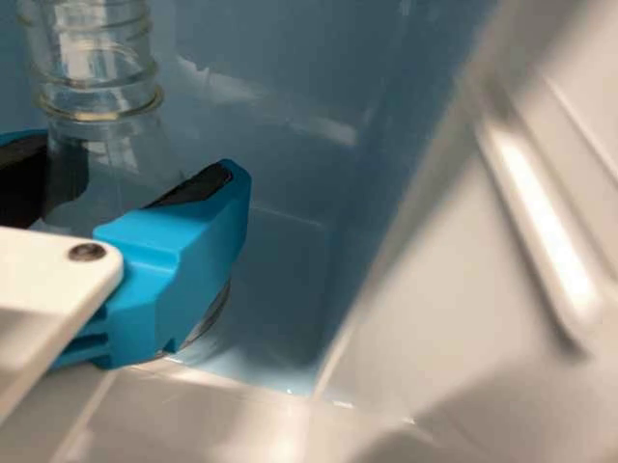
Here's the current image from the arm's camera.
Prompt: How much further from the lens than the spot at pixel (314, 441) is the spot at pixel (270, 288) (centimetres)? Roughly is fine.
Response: approx. 6 cm

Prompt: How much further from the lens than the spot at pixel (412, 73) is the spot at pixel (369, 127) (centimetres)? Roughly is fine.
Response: approx. 5 cm

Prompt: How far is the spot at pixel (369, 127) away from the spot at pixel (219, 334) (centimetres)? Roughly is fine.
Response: approx. 14 cm

